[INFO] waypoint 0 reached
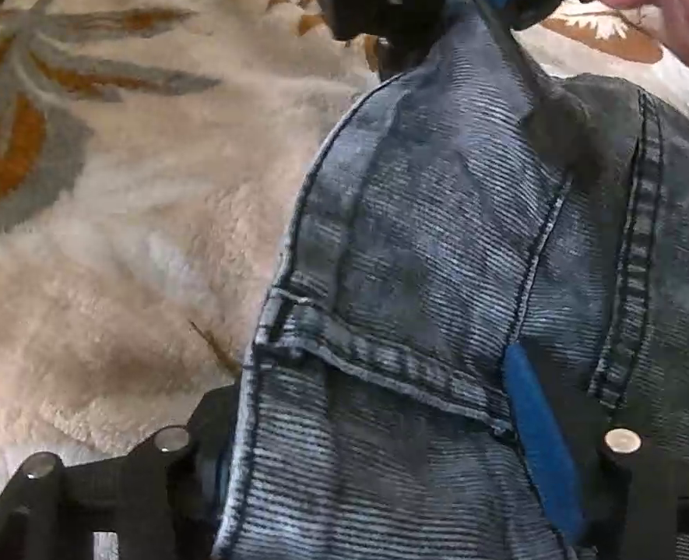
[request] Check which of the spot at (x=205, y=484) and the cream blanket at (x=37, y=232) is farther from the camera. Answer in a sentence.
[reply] From the camera's viewpoint, the farther of the spot at (x=205, y=484) and the cream blanket at (x=37, y=232) is the cream blanket at (x=37, y=232).
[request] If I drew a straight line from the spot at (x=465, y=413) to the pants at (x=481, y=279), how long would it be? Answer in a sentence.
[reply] The distance of the spot at (x=465, y=413) from the pants at (x=481, y=279) is about 3.2 cm.
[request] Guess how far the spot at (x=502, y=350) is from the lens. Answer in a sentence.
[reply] The estimated depth of the spot at (x=502, y=350) from the camera is 10.7 cm.
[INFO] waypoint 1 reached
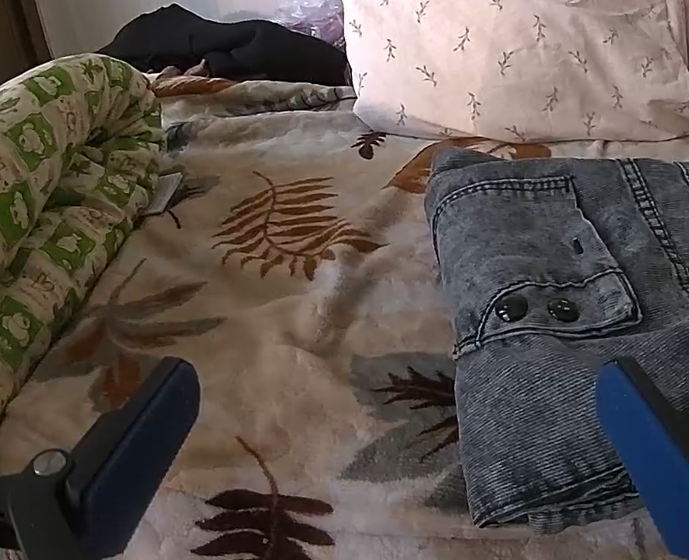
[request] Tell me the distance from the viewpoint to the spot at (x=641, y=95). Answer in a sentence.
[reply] The spot at (x=641, y=95) is at a depth of 36.8 cm.
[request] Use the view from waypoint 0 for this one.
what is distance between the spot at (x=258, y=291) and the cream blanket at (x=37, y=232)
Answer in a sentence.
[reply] Going straight from the spot at (x=258, y=291) to the cream blanket at (x=37, y=232) covers 6.9 cm.
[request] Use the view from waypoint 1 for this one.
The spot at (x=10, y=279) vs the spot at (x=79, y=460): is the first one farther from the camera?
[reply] Yes.
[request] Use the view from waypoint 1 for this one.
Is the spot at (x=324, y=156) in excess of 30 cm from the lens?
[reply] Yes.
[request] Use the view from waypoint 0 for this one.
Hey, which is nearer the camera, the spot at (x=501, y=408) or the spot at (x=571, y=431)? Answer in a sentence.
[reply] Weighing the spot at (x=501, y=408) against the spot at (x=571, y=431) for camera distance, the nearer is the spot at (x=571, y=431).
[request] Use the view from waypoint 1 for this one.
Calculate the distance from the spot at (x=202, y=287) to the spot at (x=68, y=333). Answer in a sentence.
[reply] As the crow flies, the spot at (x=202, y=287) to the spot at (x=68, y=333) is 10.7 cm.
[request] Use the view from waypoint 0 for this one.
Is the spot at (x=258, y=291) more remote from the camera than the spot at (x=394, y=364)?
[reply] Yes.
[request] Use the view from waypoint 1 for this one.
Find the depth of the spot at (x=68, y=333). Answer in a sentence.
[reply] Relative to the camera, the spot at (x=68, y=333) sits at a depth of 30.3 cm.
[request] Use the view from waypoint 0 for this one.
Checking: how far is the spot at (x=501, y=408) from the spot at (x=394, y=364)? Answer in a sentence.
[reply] The segment joining the spot at (x=501, y=408) and the spot at (x=394, y=364) has a length of 2.7 cm.
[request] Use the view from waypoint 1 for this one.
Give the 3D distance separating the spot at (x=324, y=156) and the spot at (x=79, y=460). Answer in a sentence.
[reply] The distance separating the spot at (x=324, y=156) and the spot at (x=79, y=460) is roughly 42.6 cm.
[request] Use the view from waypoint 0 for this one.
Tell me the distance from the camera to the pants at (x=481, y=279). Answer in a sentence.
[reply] The pants at (x=481, y=279) have a depth from the camera of 11.0 cm.
